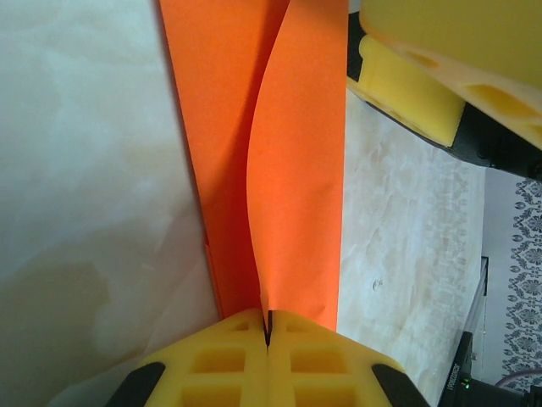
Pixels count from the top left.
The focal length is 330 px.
Depth to the paper seen at [296, 170], please. Answer in a sentence.
Answer: The depth of the paper seen at [296, 170] is 100 mm.
Let me know the depth of the spot at pixel [116, 222]. Answer in a sentence.
Answer: The depth of the spot at pixel [116, 222] is 66 mm.
Depth of the spot at pixel [456, 360] from the viewer? Answer in a sentence.
Answer: The depth at the spot at pixel [456, 360] is 403 mm.
What is the direct line distance between the spot at pixel [105, 224] and the paper seen at [296, 170]? Answer in a sentence.
Answer: The actual distance between the spot at pixel [105, 224] and the paper seen at [296, 170] is close to 56 mm.
Do you think the spot at pixel [336, 136] or the spot at pixel [91, 188] is closer to the camera? Answer in a sentence.
Answer: The nearer to the camera, of the spot at pixel [336, 136] and the spot at pixel [91, 188], is the spot at pixel [91, 188].
Judging by depth only, is the spot at pixel [105, 224] nearer to the viewer than the spot at pixel [517, 190]?
Answer: yep
What's the depth to the spot at pixel [99, 158]? Answer in a sentence.
Answer: The spot at pixel [99, 158] appears at a camera distance of 62 mm.
